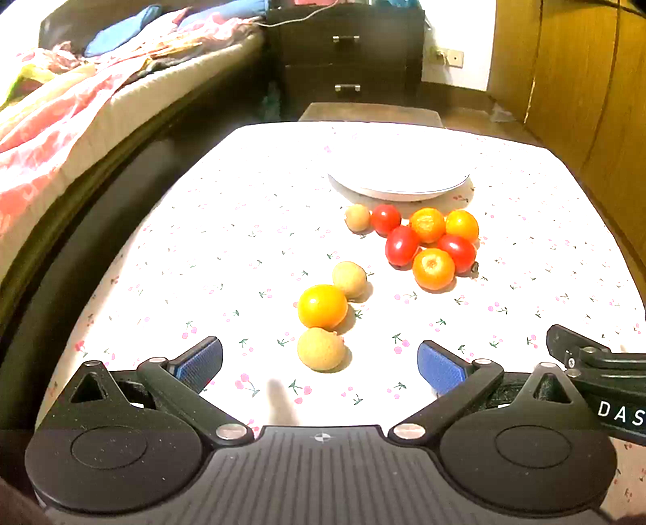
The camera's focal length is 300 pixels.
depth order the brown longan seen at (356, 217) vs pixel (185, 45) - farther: pixel (185, 45)
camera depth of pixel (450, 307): 23.0 centimetres
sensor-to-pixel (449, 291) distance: 24.0 centimetres
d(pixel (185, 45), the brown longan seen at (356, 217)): 54.1 centimetres
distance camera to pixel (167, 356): 20.7 centimetres
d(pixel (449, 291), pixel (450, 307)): 1.6 centimetres
